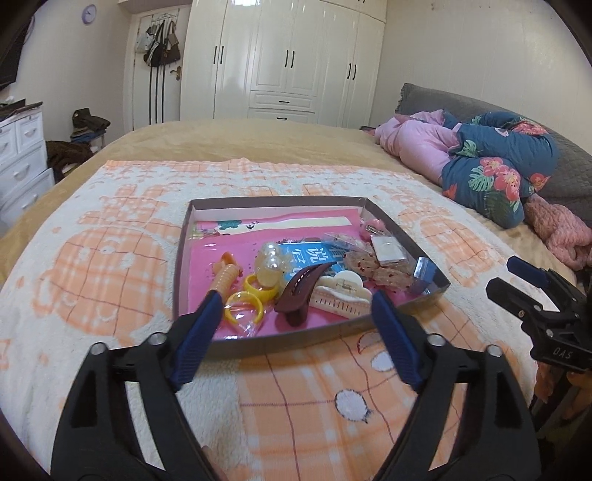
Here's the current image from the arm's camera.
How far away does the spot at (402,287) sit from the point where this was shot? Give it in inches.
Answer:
8.9
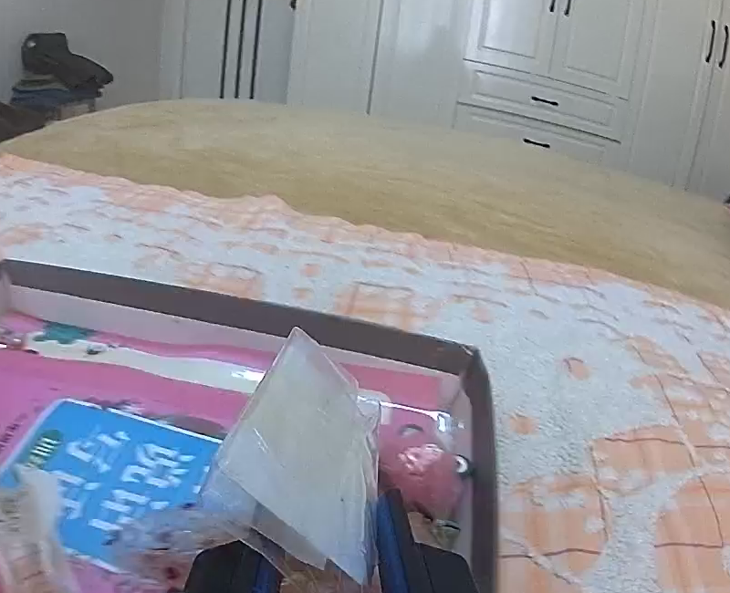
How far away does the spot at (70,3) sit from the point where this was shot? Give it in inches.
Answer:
84.0
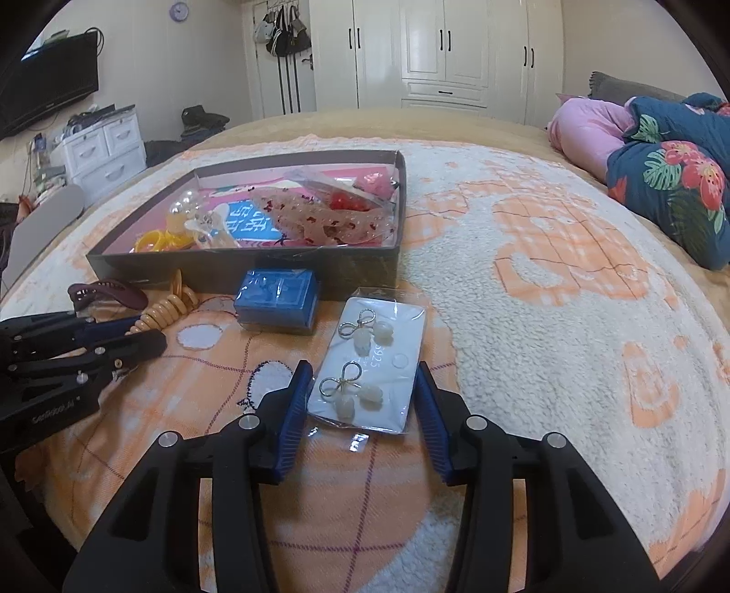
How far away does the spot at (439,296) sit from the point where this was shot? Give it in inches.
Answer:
6.5
